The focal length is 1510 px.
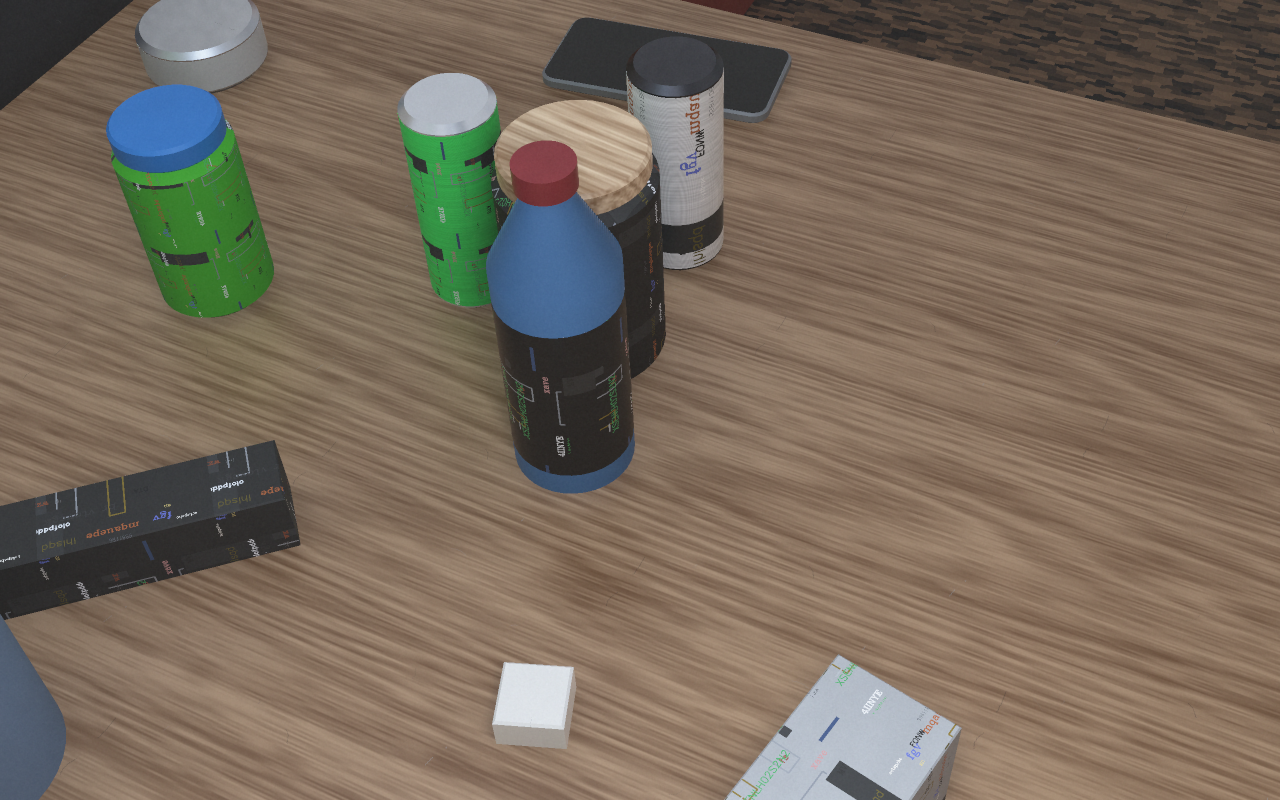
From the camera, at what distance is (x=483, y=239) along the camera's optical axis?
33.34 inches

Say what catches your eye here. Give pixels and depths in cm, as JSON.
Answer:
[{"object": "can", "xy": [453, 179], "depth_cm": 81.1}]

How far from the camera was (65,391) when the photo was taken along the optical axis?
0.86m

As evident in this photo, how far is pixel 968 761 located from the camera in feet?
2.23

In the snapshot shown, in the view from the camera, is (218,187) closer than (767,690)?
No

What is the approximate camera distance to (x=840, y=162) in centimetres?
96.3

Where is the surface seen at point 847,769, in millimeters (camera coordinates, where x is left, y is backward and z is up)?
(-81, -593, -145)

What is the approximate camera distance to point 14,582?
73.4cm

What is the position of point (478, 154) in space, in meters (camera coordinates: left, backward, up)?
(0.086, -0.805, 0.131)

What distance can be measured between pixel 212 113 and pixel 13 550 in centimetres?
25.3

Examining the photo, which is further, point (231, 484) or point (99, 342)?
point (99, 342)

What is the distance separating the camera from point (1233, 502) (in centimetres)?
77.1

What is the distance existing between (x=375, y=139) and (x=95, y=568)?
37.2cm

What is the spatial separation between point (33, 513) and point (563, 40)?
19.53 inches

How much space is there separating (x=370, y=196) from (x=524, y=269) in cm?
30.5

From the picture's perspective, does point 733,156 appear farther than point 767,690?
Yes

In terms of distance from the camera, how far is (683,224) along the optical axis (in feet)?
2.85

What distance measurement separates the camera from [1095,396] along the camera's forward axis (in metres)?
0.82
